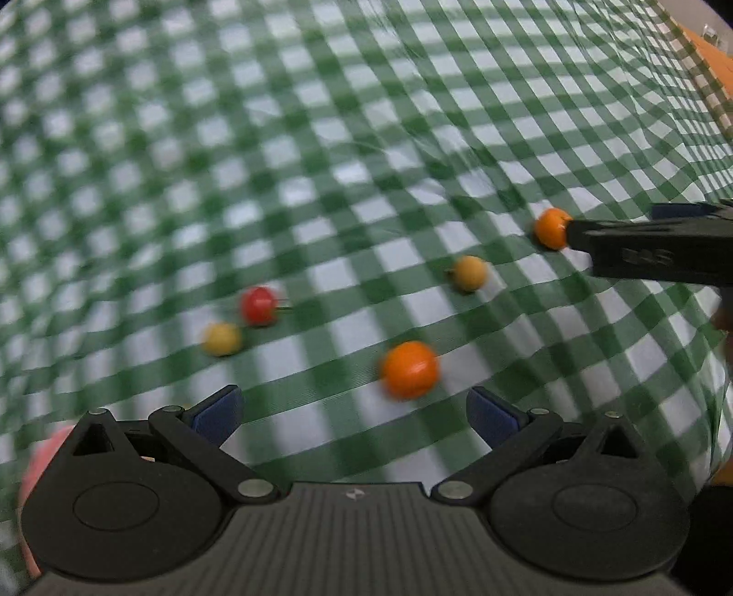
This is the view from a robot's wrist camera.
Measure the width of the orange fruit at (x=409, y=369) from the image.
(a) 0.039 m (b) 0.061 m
(a) 0.039 m

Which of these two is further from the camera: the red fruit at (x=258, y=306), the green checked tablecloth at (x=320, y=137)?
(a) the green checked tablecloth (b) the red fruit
(a) the green checked tablecloth

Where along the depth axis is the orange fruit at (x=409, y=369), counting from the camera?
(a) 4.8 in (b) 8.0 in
(b) 8.0 in

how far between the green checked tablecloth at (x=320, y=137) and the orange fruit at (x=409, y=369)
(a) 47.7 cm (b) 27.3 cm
(b) 27.3 cm

